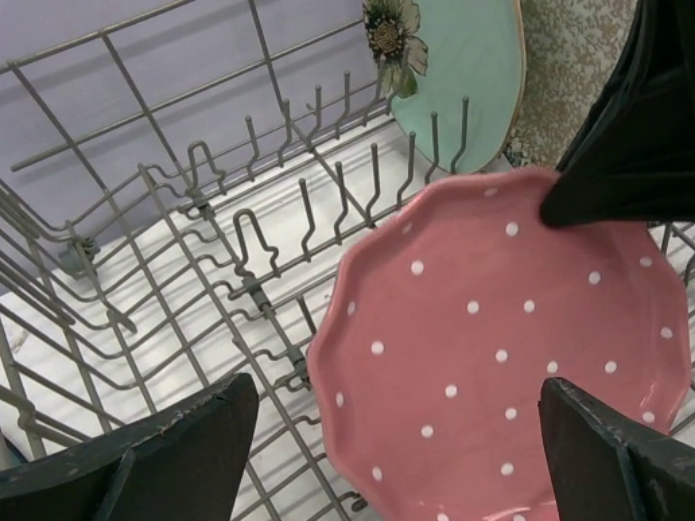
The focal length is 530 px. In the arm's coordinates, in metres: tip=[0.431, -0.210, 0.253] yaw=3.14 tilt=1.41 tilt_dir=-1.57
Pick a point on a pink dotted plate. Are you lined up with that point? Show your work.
Pink dotted plate: at (468, 302)
Where the gripper would land, going straight down: (411, 502)
Error right in the picture ≈ 0.030 m
Error up in the picture ≈ 0.086 m
Picture right, in the arm's axes = (cos(yaw), sin(yaw)) = (cos(3.14), sin(3.14)) = (-1.000, 0.002)
Picture up, in the arm's axes = (-sin(yaw), cos(yaw)) = (-0.002, -1.000)
Move = error right × picture right + error up × picture up = 0.030 × (-1.000, 0.002) + 0.086 × (-0.002, -1.000) = (-0.030, -0.086) m
Target = tip + move = (0.431, -0.210) + (-0.030, -0.086) = (0.401, -0.296) m
Length of the move = √((-0.030)² + (-0.086)²) = 0.091 m
Lined up (within 0.02 m)? 0.091 ≥ 0.02, so no
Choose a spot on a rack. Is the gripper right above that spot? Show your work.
Rack: at (204, 290)
Where the gripper would land, going straight down: (411, 502)
Error right in the picture ≈ -0.157 m
Error up in the picture ≈ 0.163 m
Picture right, in the arm's axes = (cos(yaw), sin(yaw)) = (cos(3.14), sin(3.14)) = (-1.000, 0.002)
Picture up, in the arm's axes = (-sin(yaw), cos(yaw)) = (-0.002, -1.000)
Move = error right × picture right + error up × picture up = -0.157 × (-1.000, 0.002) + 0.163 × (-0.002, -1.000) = (0.157, -0.163) m
Target = tip + move = (0.431, -0.210) + (0.157, -0.163) = (0.588, -0.373) m
Length of the move = √(0.157² + (-0.163)²) = 0.226 m
Lined up (within 0.02 m)? 0.226 ≥ 0.02, so no
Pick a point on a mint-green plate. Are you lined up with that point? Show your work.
Mint-green plate: at (465, 43)
Where the gripper would land, going straight down: (411, 502)
Error right in the picture ≈ 0.040 m
Error up in the picture ≈ 0.305 m
Picture right, in the arm's axes = (cos(yaw), sin(yaw)) = (cos(3.14), sin(3.14)) = (-1.000, 0.002)
Picture up, in the arm's axes = (-sin(yaw), cos(yaw)) = (-0.002, -1.000)
Move = error right × picture right + error up × picture up = 0.040 × (-1.000, 0.002) + 0.305 × (-0.002, -1.000) = (-0.041, -0.305) m
Target = tip + move = (0.431, -0.210) + (-0.041, -0.305) = (0.390, -0.515) m
Length of the move = √((-0.041)² + (-0.305)²) = 0.308 m
Lined up (within 0.02 m)? 0.308 ≥ 0.02, so no
